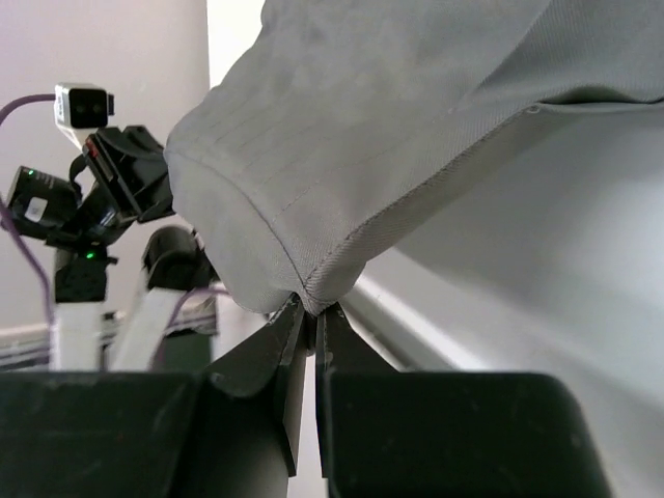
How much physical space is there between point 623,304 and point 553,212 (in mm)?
49

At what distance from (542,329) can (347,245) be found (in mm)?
127

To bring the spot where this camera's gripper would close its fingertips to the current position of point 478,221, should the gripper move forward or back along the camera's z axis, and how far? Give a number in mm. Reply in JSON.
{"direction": "forward", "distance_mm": 79}

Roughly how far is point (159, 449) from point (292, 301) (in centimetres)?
9.7

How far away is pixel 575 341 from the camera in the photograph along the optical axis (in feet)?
0.609

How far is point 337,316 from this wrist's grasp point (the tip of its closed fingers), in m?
0.037

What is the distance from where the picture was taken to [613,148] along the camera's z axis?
6.36 inches

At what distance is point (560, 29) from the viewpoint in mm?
138

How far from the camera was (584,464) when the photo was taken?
0.031 meters

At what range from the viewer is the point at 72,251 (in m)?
0.470

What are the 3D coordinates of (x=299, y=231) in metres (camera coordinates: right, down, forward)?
(-0.012, -0.008, 0.144)

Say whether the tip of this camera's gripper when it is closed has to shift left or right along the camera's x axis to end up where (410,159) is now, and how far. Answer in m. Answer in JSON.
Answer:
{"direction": "right", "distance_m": 0.034}

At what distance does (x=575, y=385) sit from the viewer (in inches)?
7.41

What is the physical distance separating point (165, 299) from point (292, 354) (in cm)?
52.6

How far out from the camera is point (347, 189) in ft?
0.478

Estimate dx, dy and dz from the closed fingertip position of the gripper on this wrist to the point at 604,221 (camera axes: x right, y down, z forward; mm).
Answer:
(120, -31, 19)

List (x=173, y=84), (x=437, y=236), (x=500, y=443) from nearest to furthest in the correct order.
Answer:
1. (x=500, y=443)
2. (x=437, y=236)
3. (x=173, y=84)

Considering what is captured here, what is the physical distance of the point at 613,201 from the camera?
0.538ft

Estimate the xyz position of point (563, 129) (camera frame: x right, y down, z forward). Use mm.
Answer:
(103, -56, 179)

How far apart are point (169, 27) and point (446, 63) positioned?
2.411ft

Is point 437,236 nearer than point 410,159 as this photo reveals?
No

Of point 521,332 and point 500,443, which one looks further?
point 521,332

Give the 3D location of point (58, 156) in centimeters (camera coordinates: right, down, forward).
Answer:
(-47.4, -17.2, 69.5)

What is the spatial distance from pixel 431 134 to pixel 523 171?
80 mm

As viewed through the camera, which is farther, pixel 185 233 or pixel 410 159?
pixel 185 233

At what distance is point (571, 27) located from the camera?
0.138 metres

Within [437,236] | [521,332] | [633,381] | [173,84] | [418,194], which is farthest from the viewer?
[173,84]
